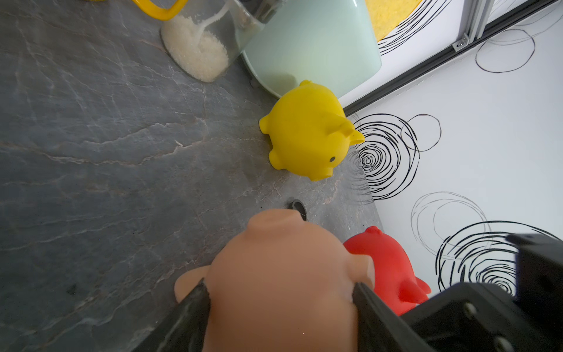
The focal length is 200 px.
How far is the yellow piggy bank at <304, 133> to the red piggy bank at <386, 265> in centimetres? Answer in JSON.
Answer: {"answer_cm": 19.4}
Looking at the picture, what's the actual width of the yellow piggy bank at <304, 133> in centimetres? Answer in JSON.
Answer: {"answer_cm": 10.9}
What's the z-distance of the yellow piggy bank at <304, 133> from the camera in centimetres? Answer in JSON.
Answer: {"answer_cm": 23.0}
